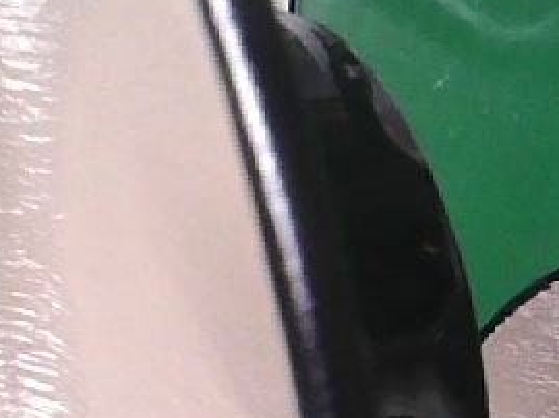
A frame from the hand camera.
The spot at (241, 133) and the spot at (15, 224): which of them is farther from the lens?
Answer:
the spot at (15, 224)
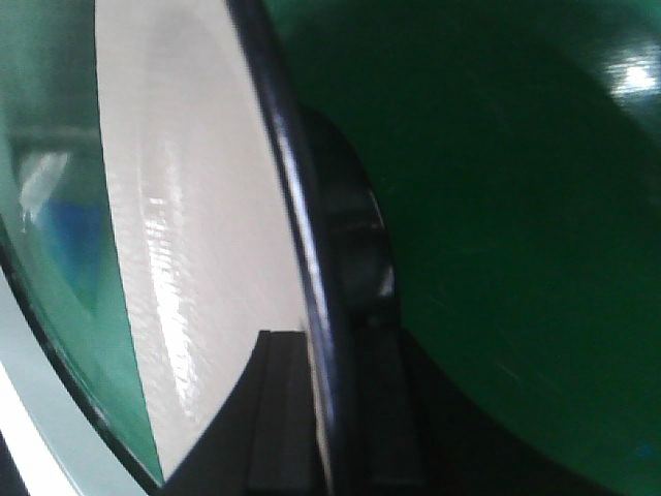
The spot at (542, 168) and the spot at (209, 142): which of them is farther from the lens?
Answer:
the spot at (209, 142)
